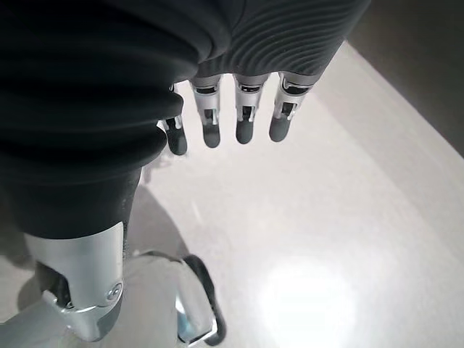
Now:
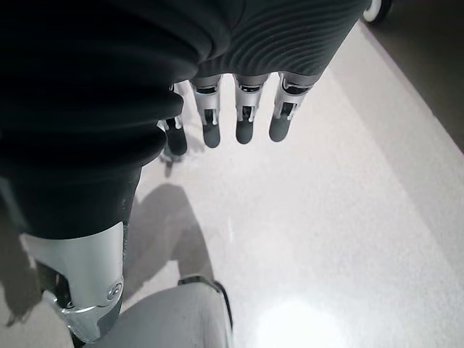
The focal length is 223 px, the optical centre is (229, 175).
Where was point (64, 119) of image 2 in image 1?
on the gripper
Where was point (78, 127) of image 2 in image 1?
on the gripper
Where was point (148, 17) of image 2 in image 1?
on the gripper
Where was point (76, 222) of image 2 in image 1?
on the gripper
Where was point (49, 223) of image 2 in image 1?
on the gripper
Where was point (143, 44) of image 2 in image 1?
on the gripper
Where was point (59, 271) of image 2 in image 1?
on the gripper
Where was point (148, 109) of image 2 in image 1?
on the gripper
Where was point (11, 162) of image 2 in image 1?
on the gripper
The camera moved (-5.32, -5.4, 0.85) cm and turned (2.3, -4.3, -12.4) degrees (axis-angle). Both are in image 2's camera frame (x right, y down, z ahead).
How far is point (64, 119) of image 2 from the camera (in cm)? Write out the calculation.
Match in image 1: it moves with the camera, so can't triangulate
Depth ≈ 4.9 cm
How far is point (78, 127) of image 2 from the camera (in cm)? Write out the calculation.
Match in image 1: it moves with the camera, so can't triangulate
Depth ≈ 5.1 cm
